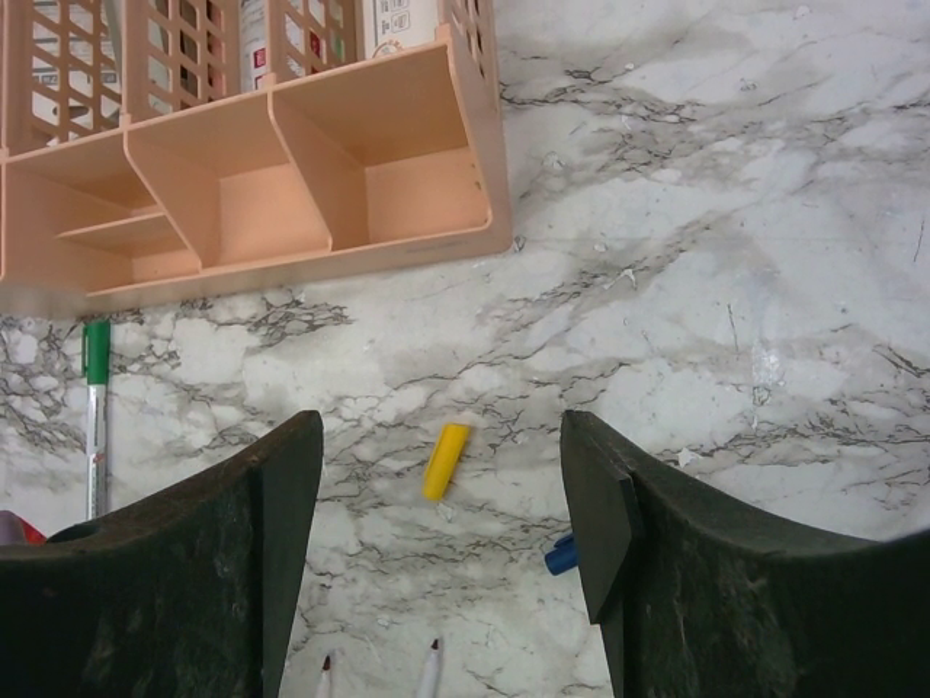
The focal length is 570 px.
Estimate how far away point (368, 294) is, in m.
0.32
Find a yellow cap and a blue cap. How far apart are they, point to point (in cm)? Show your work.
Yellow cap: pixel (446, 461), depth ~ 28.9 cm
Blue cap: pixel (558, 553), depth ~ 27.0 cm
Offset across the image ~ 6.7 cm
Depth offset = 28.9 - 27.0 = 1.9 cm
Distance = sqrt(offset across the image**2 + depth offset**2) = sqrt(6.7**2 + 1.9**2) = 7.0 cm
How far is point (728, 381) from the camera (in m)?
0.26
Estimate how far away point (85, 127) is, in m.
0.34
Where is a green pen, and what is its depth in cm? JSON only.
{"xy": [96, 419], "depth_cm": 36.2}
